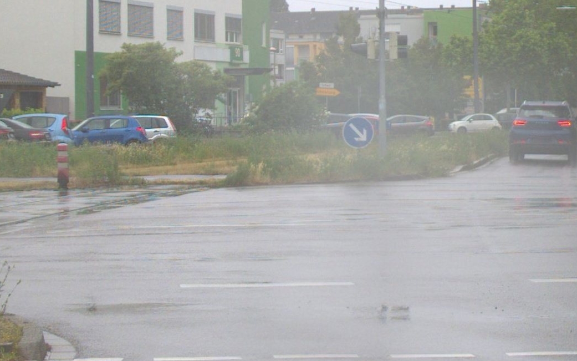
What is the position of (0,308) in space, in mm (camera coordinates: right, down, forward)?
(-1839, 811, 12240)

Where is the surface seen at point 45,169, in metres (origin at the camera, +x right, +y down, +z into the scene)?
(-5.25, -0.24, 41.31)

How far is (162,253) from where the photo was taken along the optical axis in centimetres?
1864

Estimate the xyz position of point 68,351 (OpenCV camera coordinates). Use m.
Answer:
(-1.31, 1.01, 11.38)

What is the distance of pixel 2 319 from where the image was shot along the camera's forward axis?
1196cm

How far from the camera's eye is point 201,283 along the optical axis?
51.9ft

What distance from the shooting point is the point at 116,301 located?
14.3 meters

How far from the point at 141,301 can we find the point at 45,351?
11.1 ft

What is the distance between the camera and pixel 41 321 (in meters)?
12.4

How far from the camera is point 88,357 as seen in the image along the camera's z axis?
11.3 m

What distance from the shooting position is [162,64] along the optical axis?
7761cm

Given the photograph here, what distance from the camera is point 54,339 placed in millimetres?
11283

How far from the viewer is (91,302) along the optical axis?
14.5 meters
